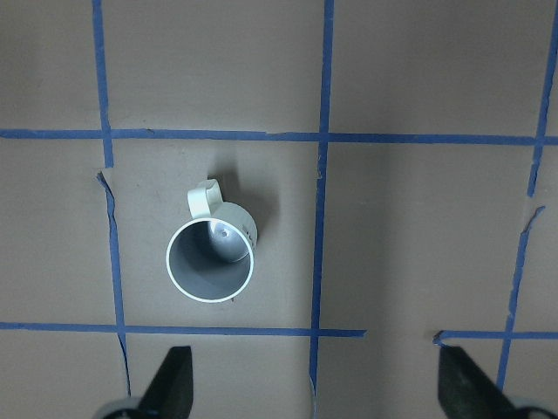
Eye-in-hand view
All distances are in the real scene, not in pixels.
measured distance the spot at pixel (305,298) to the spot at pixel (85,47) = 36.7 cm
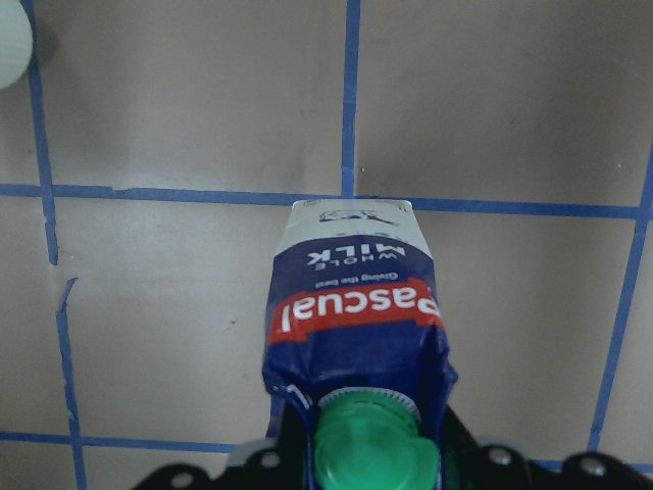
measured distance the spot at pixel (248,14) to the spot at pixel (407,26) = 11.7 cm
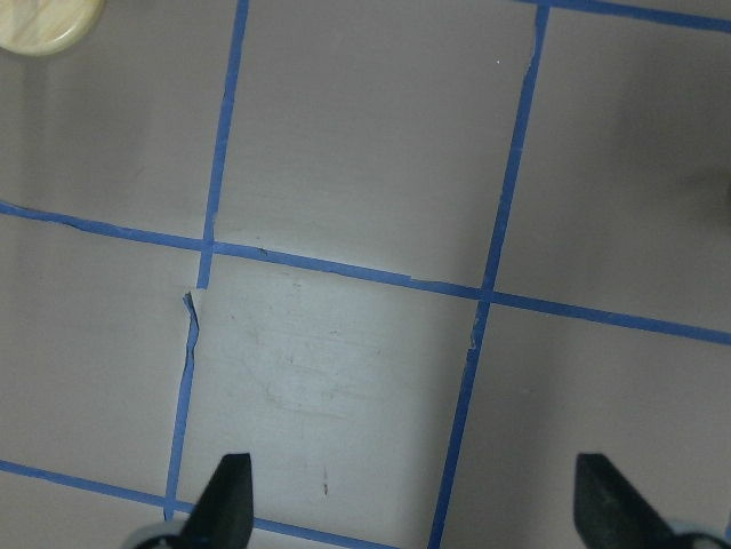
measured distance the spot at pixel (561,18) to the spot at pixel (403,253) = 21.8 cm
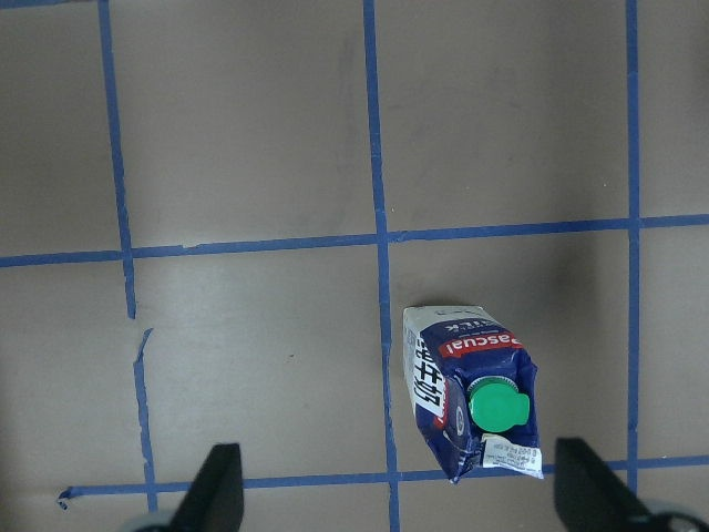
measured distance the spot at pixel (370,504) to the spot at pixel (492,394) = 27.7 cm
